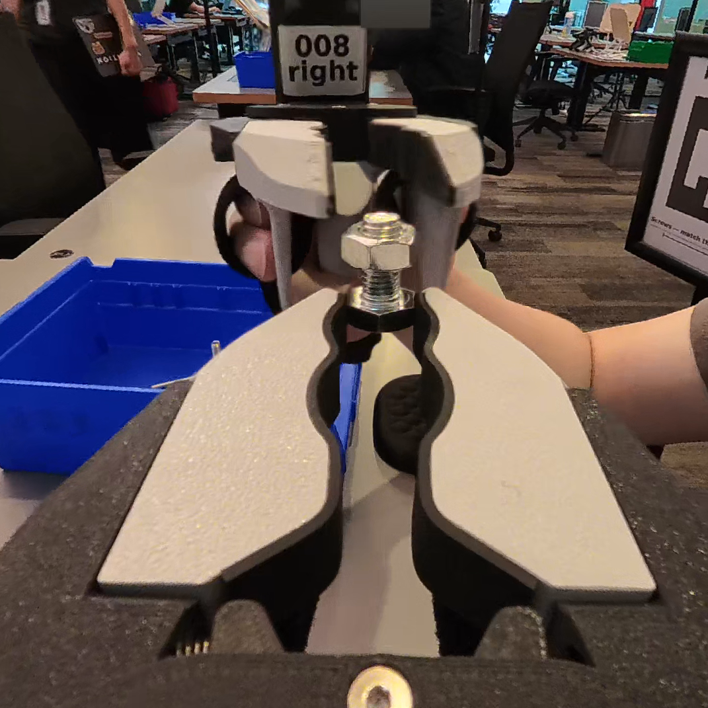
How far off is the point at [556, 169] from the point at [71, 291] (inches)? roughly 159.6 in
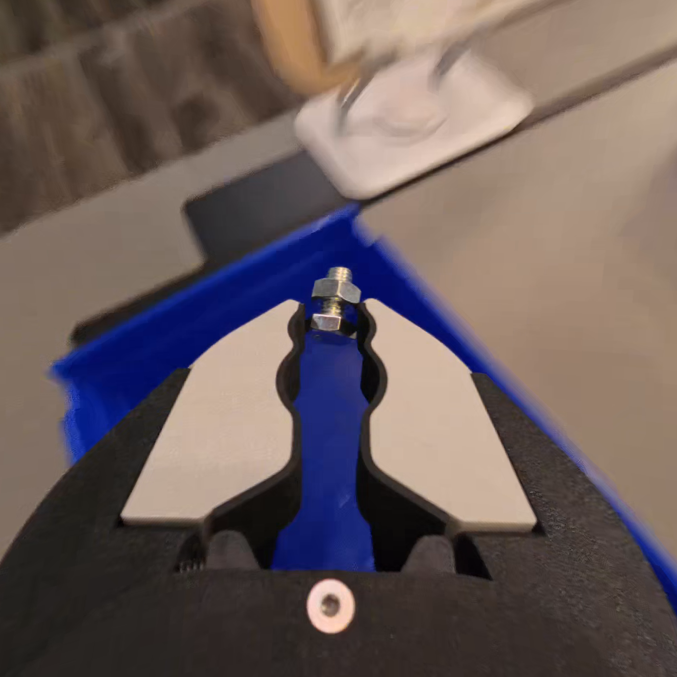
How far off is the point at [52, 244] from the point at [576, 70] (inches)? roughly 24.8 in
